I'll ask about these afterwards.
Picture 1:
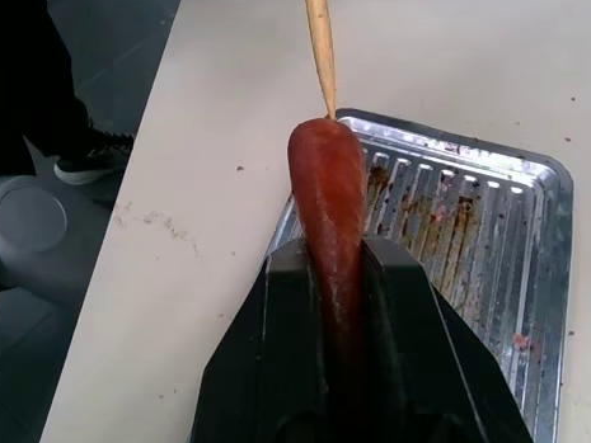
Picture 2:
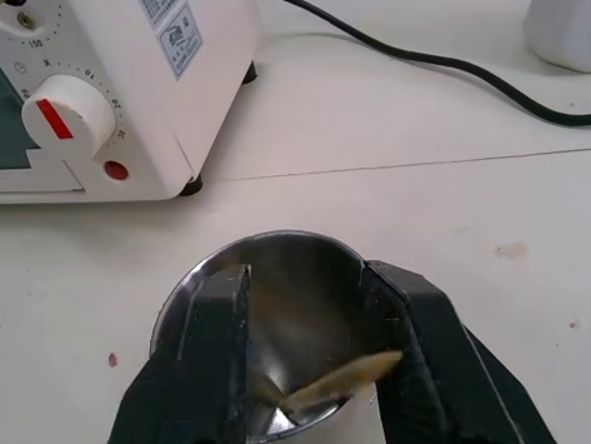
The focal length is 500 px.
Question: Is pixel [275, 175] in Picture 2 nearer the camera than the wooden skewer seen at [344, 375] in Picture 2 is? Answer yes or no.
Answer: No

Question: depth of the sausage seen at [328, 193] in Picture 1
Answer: Looks like 9.2 centimetres.

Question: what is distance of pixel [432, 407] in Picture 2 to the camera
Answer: 6.1 centimetres, roughly.

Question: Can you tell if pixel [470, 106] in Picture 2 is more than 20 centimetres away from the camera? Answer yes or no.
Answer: Yes

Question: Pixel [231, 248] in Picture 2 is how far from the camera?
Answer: 12.5 centimetres.

